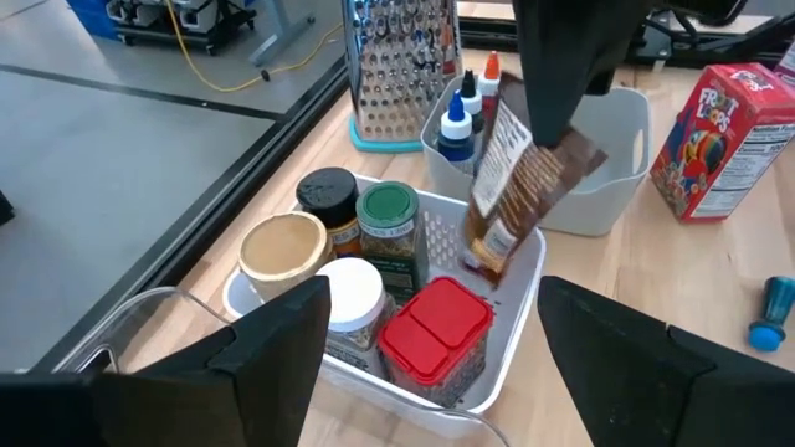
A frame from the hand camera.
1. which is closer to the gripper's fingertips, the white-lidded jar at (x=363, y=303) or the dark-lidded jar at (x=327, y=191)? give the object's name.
The white-lidded jar.
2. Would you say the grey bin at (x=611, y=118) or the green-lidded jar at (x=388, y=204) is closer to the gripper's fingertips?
The green-lidded jar.
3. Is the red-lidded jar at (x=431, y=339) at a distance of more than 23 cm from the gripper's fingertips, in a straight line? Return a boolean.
False
